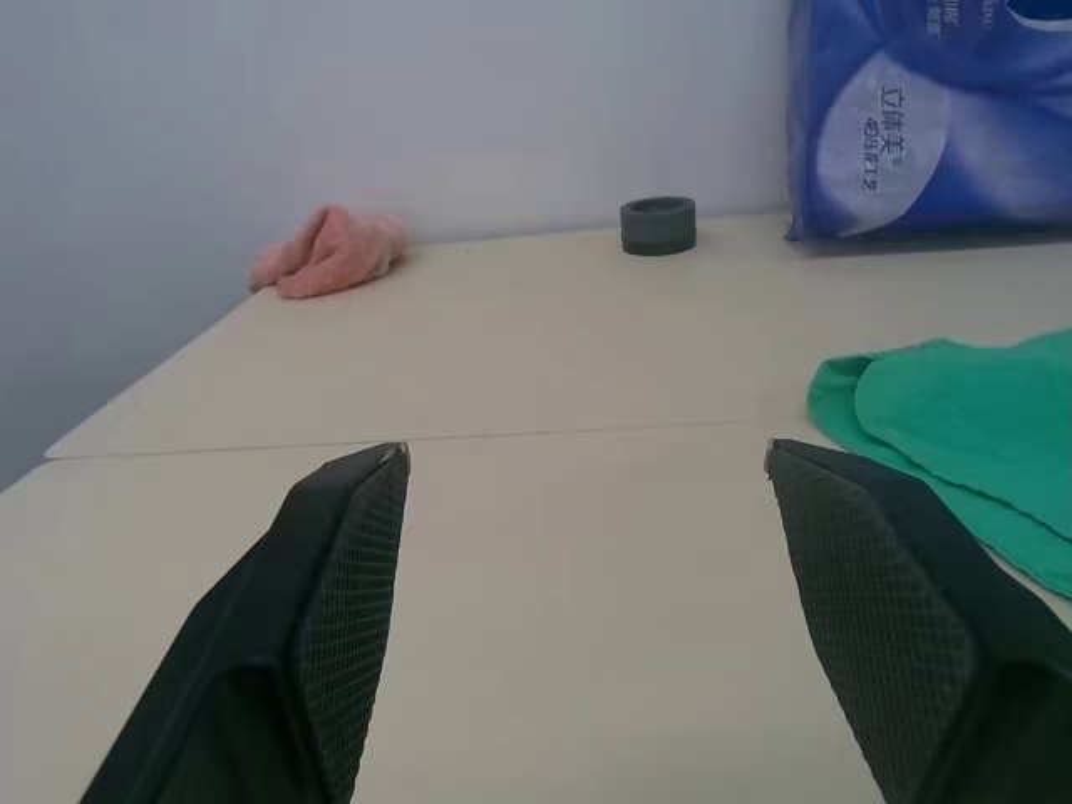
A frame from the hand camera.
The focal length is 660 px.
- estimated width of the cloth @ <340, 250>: 7 centimetres.
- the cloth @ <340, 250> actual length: 16 centimetres.
